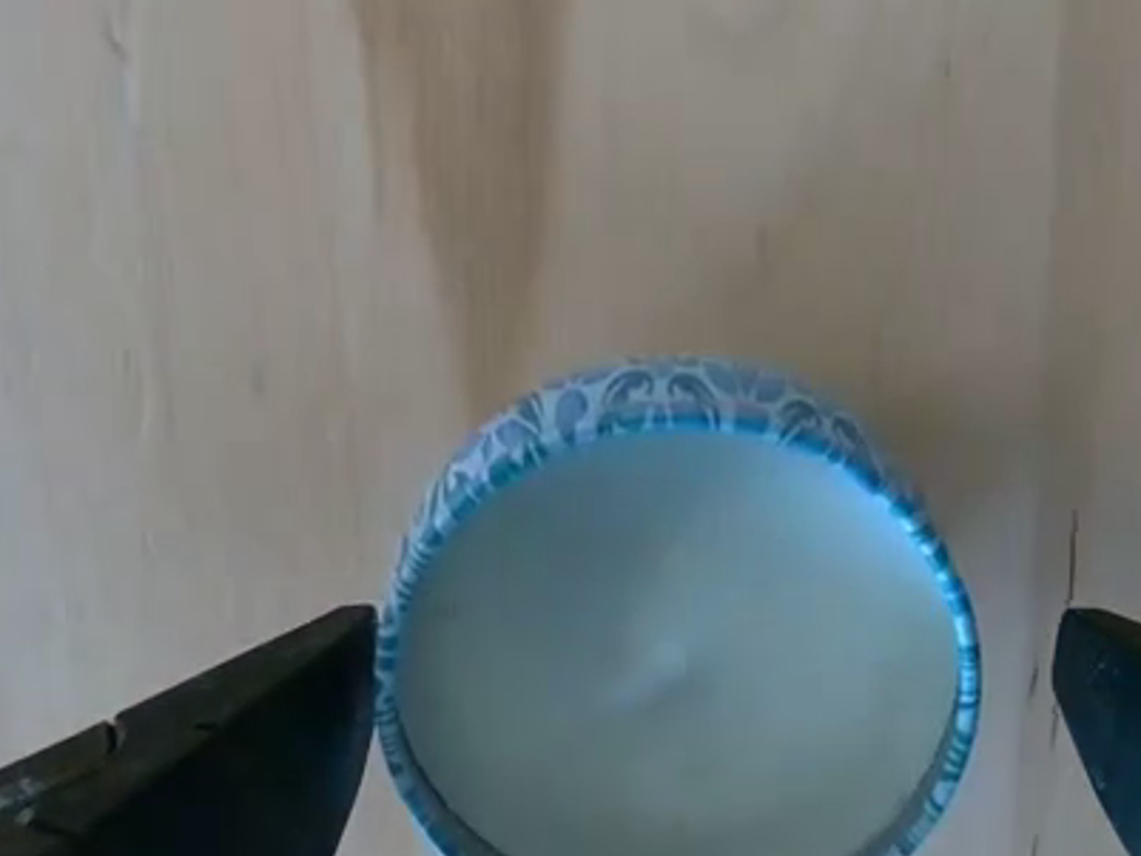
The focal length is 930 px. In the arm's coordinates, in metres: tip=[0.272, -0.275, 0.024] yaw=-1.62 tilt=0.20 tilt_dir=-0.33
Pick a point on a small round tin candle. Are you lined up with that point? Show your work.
Small round tin candle: pixel (675, 646)
Going straight down, the gripper lands at: (719, 667)
Offset right in the picture ≈ -0.007 m
Offset up in the picture ≈ 0.007 m
Picture right, in the arm's axes = (cos(yaw), sin(yaw)) = (cos(-1.62), sin(-1.62)) = (-0.049, -0.999)
Picture up, in the arm's axes = (-sin(yaw), cos(yaw)) = (0.999, -0.049)
Move = offset right × picture right + offset up × picture up = -0.007 × (-0.049, -0.999) + 0.007 × (0.999, -0.049) = (0.007, 0.007) m
Target = tip + move = (0.272, -0.275) + (0.007, 0.007) = (0.279, -0.268) m
Length of the move = √(0.007² + 0.007²) = 0.010 m
Lined up (within 0.02 m)? 0.010 < 0.02, so yes
